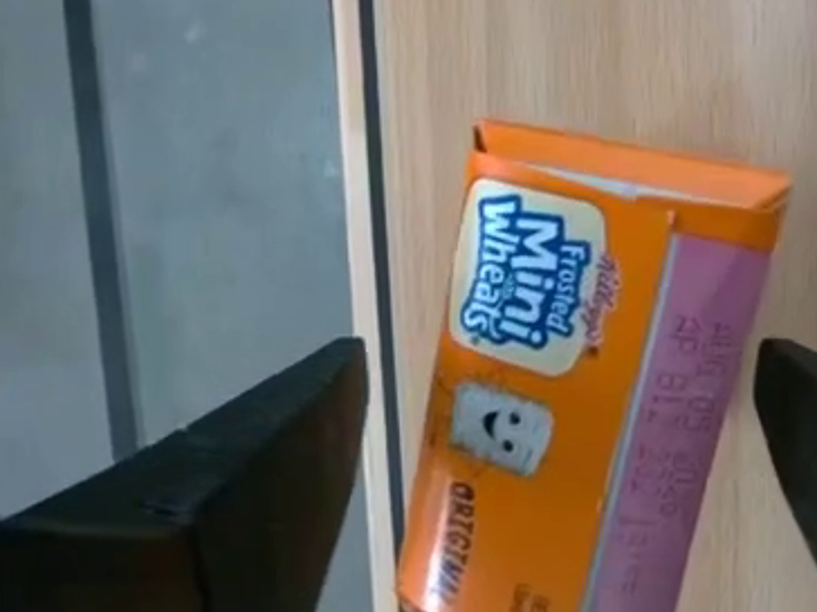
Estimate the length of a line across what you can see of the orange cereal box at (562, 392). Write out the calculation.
Actual span ≈ 3.7 cm
Edges: (434, 369), (721, 422)
Span in the image = √((721 - 434)² + (422 - 369)²) = 292 px
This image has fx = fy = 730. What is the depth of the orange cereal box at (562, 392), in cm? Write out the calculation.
Distance from the camera = focal length × actual span / span in the image = 730 × 3.7 / 292 = 9.2 cm
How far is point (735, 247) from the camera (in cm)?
8.5
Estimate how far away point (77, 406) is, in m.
1.47
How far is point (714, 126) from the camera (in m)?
0.20
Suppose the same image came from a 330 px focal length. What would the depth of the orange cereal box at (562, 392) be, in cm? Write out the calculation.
Distance from the camera = focal length × actual span / span in the image = 330 × 3.7 / 292 = 4.2 cm
